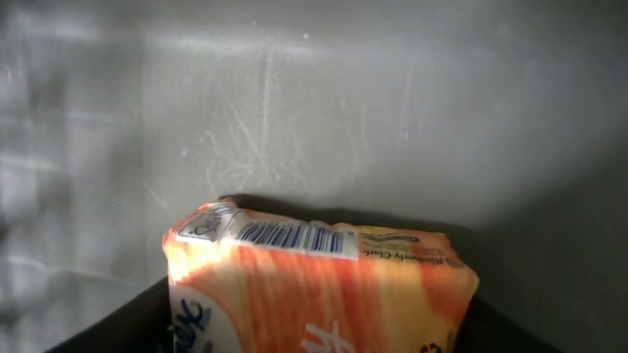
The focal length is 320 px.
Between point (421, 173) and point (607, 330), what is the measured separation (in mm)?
70

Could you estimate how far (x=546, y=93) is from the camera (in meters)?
0.082

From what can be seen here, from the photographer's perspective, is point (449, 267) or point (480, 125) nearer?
point (449, 267)

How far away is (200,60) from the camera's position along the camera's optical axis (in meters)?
0.092

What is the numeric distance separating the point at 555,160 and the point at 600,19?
1.39 inches

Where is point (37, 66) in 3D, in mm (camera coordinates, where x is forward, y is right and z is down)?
(99, -88, -35)

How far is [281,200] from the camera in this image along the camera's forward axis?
0.319 feet

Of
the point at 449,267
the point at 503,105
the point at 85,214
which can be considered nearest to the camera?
the point at 449,267

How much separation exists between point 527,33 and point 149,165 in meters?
0.114

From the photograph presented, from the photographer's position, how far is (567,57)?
0.080 meters

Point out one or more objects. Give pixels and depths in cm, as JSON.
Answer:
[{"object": "barcode", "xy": [293, 236], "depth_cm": 7.1}, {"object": "orange packet", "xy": [314, 284], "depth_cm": 6.5}]

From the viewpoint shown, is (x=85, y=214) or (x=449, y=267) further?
(x=85, y=214)

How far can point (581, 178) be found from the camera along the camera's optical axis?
3.32 inches

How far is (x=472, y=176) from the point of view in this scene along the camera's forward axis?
0.088 meters

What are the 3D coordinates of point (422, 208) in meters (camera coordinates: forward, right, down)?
(0.092, 0.030, 0.009)

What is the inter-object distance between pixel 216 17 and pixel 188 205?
57mm

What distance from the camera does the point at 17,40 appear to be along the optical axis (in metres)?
0.098

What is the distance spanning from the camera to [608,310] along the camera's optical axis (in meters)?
0.089
